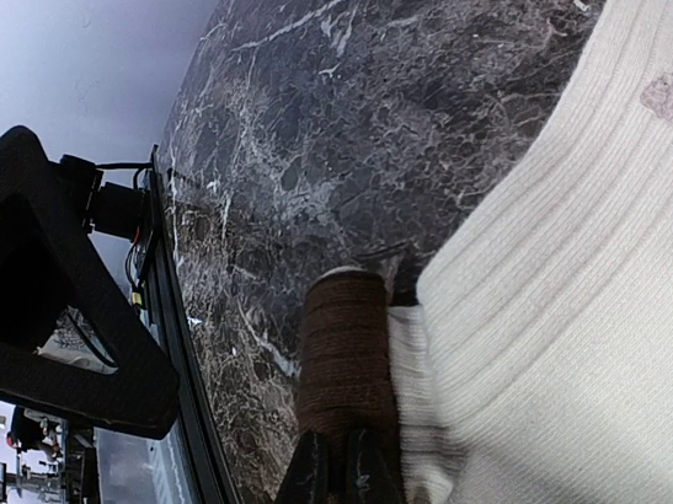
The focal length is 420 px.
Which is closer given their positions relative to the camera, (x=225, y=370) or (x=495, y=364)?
(x=495, y=364)

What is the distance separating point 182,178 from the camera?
379 millimetres

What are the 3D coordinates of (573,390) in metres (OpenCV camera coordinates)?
(0.045, 0.027, 0.068)

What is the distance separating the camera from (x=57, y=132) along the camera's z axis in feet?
1.882

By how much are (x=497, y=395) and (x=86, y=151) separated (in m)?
0.730

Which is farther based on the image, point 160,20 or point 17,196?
point 160,20

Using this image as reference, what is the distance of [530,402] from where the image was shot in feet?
0.241

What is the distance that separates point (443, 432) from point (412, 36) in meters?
0.125

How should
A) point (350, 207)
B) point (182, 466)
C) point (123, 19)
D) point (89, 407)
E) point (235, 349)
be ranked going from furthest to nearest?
1. point (123, 19)
2. point (182, 466)
3. point (235, 349)
4. point (350, 207)
5. point (89, 407)

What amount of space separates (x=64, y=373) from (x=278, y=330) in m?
0.093

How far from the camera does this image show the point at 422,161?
118 millimetres

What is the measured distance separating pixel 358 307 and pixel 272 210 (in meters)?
0.103

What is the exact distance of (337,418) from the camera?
0.297 feet

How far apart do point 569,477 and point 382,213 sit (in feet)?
0.297

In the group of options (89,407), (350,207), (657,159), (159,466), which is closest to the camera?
(657,159)

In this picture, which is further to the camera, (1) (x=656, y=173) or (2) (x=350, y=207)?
(2) (x=350, y=207)

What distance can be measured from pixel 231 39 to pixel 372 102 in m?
0.289

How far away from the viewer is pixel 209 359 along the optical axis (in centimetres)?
22.3

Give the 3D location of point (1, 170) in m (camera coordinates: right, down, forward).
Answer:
(-0.084, -0.020, 0.081)

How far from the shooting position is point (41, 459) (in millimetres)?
2139

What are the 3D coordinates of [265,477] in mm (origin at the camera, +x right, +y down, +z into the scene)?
(-28, 91, 152)

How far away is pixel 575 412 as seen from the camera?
0.219ft

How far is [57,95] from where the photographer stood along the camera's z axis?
21.48 inches
